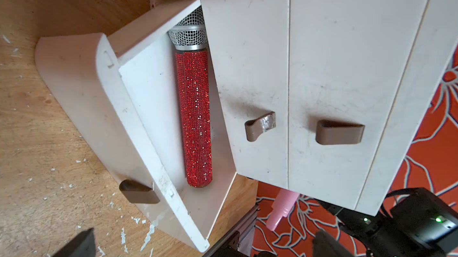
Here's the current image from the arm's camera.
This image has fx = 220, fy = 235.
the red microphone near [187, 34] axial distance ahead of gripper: 18 cm
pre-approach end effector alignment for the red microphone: left 1 cm and up 6 cm
